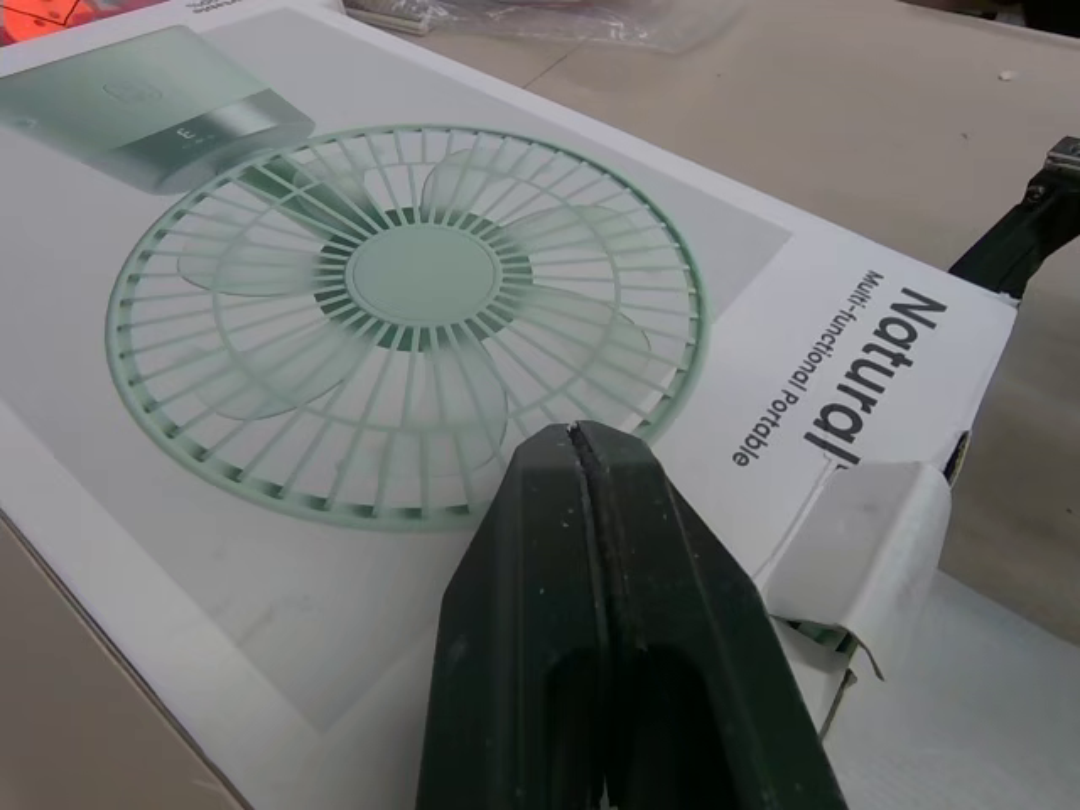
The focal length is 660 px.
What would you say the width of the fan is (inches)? roughly 4.3 inches
